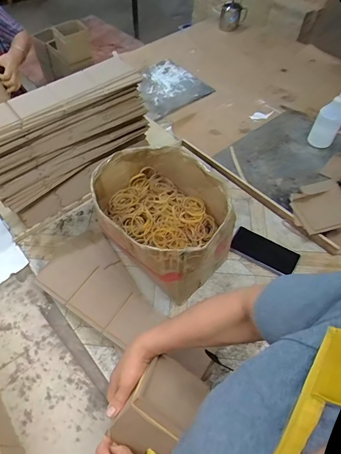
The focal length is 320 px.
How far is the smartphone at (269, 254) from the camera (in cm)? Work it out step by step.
Opposite edges: (233, 237), (295, 267)
True size across the view ≈ 17.5 cm
Apparent size = sqrt((295 - 233)^2 + (267 - 237)^2) = 69 px
Depth = focal length * true size / apparent size = 320 * 17.5 / 69 = 81.2 cm
